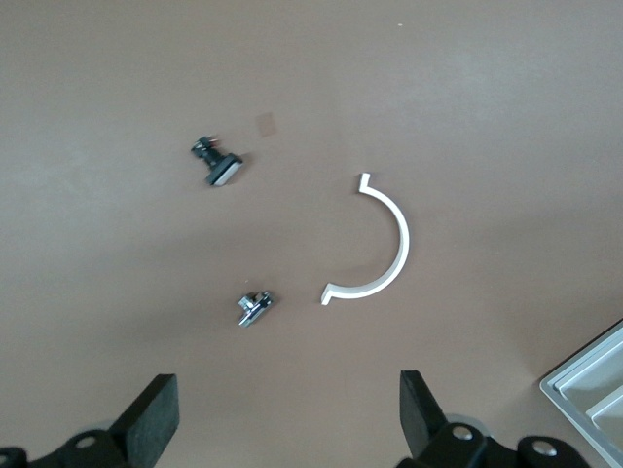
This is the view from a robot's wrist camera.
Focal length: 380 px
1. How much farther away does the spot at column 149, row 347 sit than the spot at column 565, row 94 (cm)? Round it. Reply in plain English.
By about 9 centimetres.
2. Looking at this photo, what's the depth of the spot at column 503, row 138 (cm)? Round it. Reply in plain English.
That's 51 centimetres.
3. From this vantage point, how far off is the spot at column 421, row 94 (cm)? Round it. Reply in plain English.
Approximately 50 centimetres.
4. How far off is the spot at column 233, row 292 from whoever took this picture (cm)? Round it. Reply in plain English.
About 56 centimetres.
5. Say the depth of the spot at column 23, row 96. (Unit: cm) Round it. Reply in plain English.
Close to 51 centimetres.
